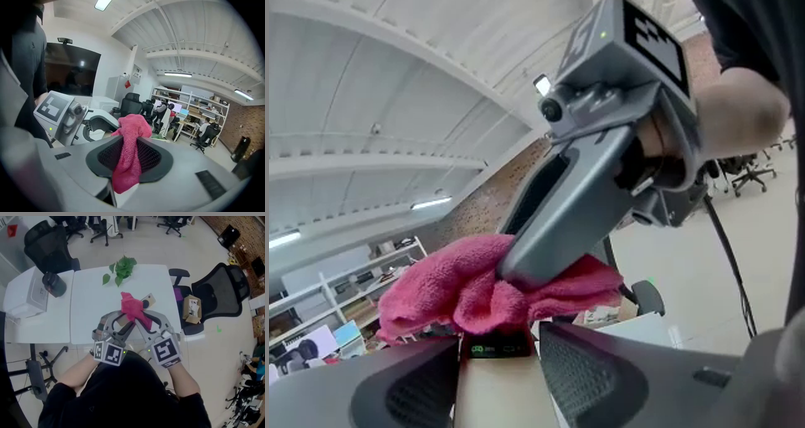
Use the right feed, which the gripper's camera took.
[request] Under 0.7 metres from the camera, the spot at <398, 108>? Return a boolean.
[reply] false
[request] Which is more close to camera, the spot at <397, 274> or the spot at <380, 122>? Tell me briefly.
[reply] The spot at <380, 122>, I think.
[request] i need the depth for the spot at <488, 81>
Tell me briefly.
[reply] I'd say 2.15 metres.
[request] is the spot at <372, 202> nearer to camera compared to the spot at <589, 319>
Return a boolean.
[reply] false
[request] So how far away from us is the spot at <624, 258> in this picture? Tell me briefly.
[reply] It's roughly 2.54 metres from the lens.
[request] Estimate how far the spot at <488, 81> lies from the spot at <397, 274> in the physical scene. Tell me briefly.
[reply] It comes to 3.32 metres.
